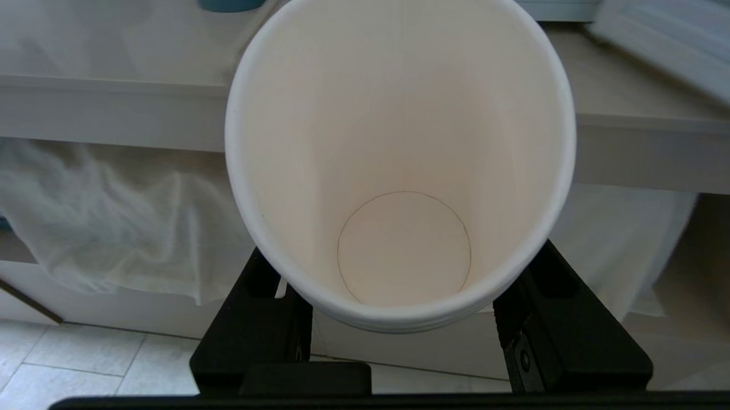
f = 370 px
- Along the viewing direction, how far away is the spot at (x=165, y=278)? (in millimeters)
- 799mm
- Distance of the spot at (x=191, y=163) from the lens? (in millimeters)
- 710mm
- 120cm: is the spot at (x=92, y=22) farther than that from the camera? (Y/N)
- N
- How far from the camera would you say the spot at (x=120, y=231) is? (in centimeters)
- 81.1cm
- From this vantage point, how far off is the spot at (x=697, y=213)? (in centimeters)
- 80.7cm
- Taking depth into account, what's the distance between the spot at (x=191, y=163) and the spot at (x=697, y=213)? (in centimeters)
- 106.6cm
